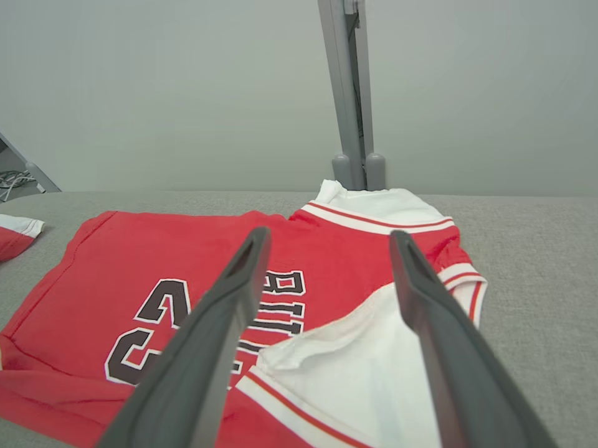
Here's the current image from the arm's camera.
Operator: camera to the white sleeve located at x=365, y=367 distance pls
[cm]
Robot: Roughly 19.7 cm.
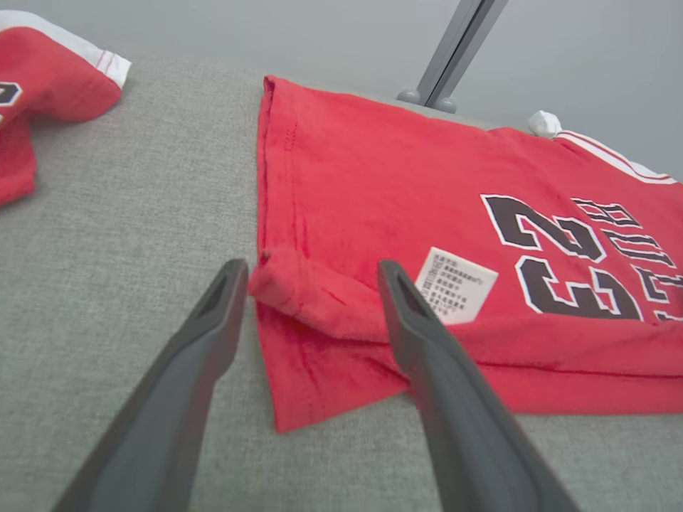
Operator: camera to pixel x=457, y=370 distance pls
[cm]
Robot: Roughly 7.1 cm.
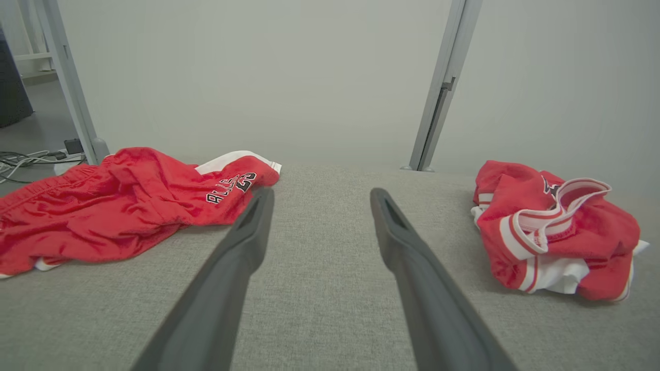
Operator: camera to pixel x=162, y=87 distance pls
[cm]
Robot: Roughly 68.3 cm.
